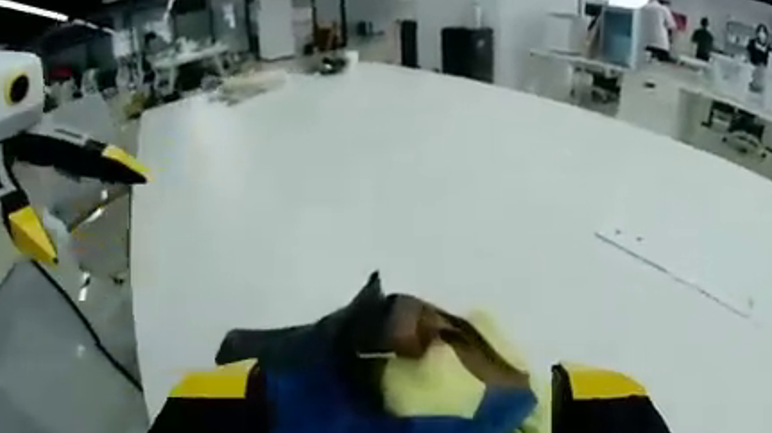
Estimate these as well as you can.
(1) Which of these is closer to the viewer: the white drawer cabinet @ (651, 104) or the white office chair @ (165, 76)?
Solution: The white drawer cabinet, by the look of it.
